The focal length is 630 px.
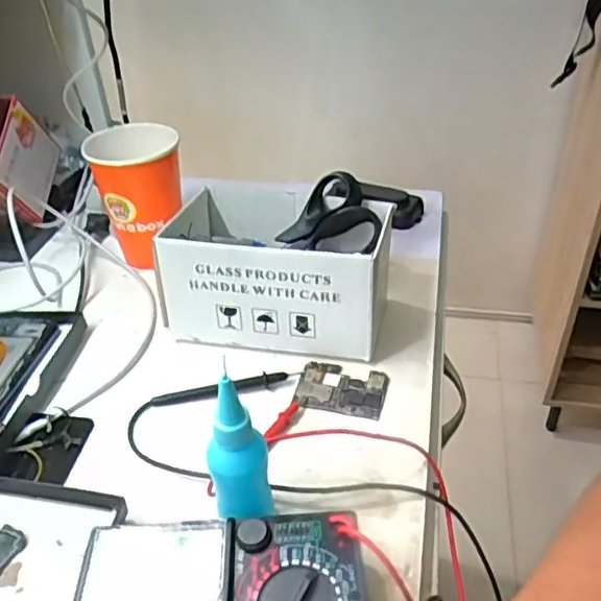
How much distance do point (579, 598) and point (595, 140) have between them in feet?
2.980

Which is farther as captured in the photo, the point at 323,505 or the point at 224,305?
the point at 224,305

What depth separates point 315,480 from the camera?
1.401ft

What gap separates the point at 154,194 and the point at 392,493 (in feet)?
1.116

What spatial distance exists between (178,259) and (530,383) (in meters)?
1.193

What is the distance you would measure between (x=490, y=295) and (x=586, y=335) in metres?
0.399

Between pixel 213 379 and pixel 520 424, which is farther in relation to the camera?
pixel 520 424

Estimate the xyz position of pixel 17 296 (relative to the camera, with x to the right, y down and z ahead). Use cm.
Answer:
(-27.1, -0.3, 60.6)

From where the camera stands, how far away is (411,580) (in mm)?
370

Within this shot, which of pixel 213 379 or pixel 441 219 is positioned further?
pixel 441 219

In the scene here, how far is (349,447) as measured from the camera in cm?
44.2

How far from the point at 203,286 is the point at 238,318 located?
0.126 ft

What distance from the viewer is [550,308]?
52.12 inches

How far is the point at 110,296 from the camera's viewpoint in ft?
1.989

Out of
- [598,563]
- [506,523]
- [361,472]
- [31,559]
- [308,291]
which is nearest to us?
[598,563]

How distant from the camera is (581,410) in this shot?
1331mm

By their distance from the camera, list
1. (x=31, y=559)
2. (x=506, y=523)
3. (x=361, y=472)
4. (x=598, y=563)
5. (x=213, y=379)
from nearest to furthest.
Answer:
(x=598, y=563), (x=31, y=559), (x=361, y=472), (x=213, y=379), (x=506, y=523)

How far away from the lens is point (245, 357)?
537mm

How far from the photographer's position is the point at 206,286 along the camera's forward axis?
510 millimetres

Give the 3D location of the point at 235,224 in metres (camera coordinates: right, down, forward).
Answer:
(-0.061, -0.071, 0.593)

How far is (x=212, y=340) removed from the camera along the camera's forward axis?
537 mm

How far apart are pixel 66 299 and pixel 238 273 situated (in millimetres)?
203

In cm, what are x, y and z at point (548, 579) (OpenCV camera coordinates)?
(11.5, 12.9, 29.3)
